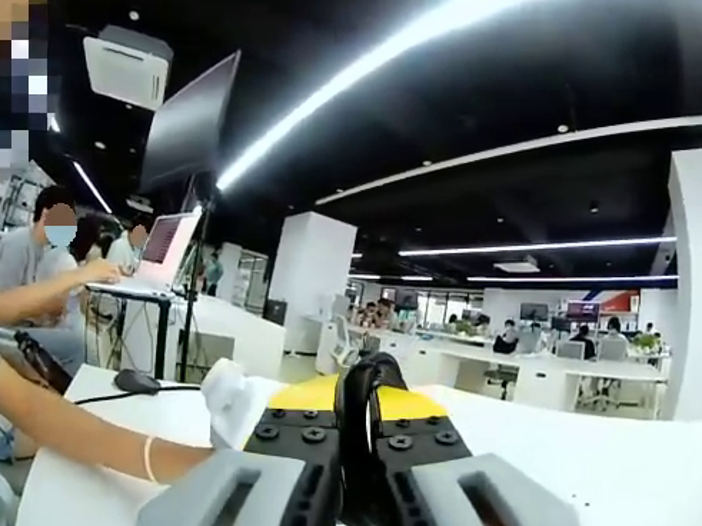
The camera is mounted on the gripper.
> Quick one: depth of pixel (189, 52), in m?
Approximately 2.038 m.
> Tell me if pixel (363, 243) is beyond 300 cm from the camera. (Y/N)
Y.
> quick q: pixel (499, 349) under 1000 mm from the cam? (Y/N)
N.
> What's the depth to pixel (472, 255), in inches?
Around 187.1 in.
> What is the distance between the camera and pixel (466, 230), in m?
4.697 m, roughly.
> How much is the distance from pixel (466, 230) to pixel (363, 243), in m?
I get 1.875 m.
